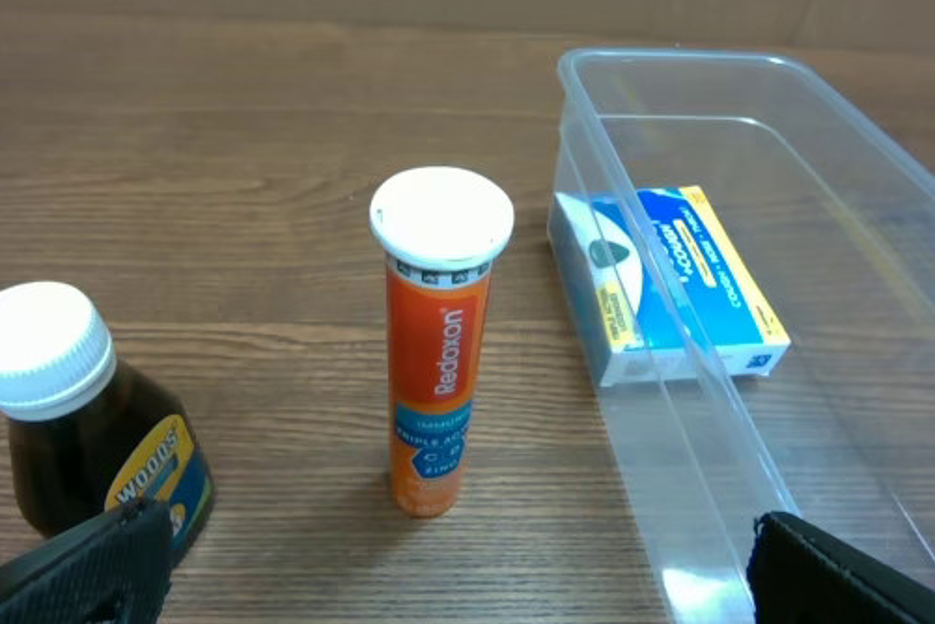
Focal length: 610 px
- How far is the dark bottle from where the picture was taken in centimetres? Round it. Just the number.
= 16
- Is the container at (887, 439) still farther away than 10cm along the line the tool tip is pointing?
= yes
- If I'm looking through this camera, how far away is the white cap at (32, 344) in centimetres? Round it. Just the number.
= 14
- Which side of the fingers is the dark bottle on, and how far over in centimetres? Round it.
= left by 9
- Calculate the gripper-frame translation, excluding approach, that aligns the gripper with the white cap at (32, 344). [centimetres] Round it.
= left by 10, then up by 1
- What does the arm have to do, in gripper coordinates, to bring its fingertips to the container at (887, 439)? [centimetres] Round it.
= right by 19, then down by 10, then forward by 15
